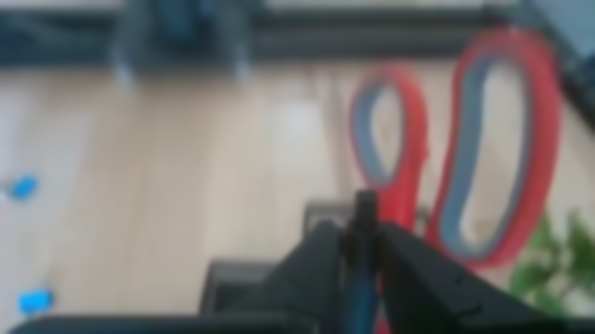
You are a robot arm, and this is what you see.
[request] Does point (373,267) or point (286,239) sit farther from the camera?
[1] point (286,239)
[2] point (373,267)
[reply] 1
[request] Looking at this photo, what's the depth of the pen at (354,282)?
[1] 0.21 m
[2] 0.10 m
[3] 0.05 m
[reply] 2
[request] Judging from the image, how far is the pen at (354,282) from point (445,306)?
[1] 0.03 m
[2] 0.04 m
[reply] 2
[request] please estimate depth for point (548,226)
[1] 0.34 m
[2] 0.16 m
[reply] 2
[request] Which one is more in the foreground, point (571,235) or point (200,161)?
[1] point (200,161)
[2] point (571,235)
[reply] 2
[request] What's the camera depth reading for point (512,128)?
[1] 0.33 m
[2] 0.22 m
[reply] 1
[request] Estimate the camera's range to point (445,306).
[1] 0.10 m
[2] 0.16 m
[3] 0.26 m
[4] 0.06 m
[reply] 4
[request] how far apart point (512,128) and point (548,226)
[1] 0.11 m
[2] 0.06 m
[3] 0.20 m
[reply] 3
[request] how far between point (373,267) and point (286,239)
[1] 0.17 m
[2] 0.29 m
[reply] 1
